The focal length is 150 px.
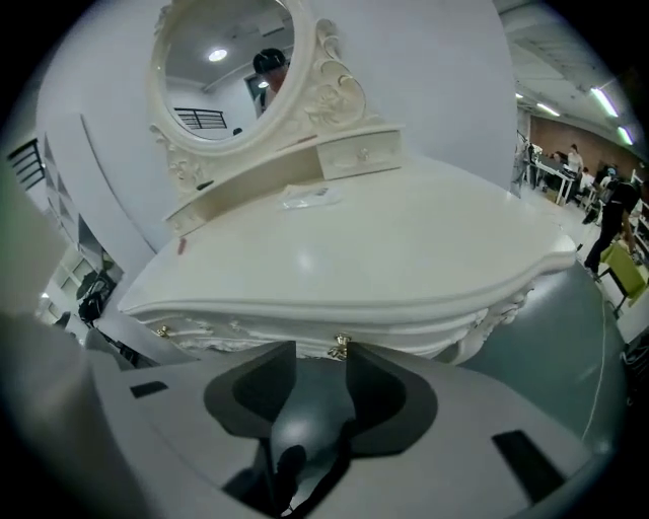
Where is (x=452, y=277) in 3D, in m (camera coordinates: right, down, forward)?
(0.079, 0.006, 0.075)

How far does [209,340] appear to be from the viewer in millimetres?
279

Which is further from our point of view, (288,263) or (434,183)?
(434,183)

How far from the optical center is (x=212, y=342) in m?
0.284

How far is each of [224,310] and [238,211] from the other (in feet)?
1.061

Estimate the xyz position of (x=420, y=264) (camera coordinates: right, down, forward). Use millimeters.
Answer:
(64, -2, 89)

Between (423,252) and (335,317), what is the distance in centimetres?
7.5

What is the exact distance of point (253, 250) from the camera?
0.542ft

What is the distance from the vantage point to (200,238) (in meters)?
0.300

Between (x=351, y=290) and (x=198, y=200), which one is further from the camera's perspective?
(x=198, y=200)

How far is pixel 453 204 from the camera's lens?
0.418 feet

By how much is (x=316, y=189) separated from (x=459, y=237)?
251mm

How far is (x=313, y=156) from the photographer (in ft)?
0.975

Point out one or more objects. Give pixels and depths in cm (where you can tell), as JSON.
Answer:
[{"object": "small shelf drawer", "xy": [360, 154], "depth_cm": 25.2}, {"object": "gold knob", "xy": [340, 349]}]

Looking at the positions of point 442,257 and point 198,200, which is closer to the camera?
point 442,257

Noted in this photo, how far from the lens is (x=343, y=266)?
0.354 feet

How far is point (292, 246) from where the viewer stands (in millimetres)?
146

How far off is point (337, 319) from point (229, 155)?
1.697ft
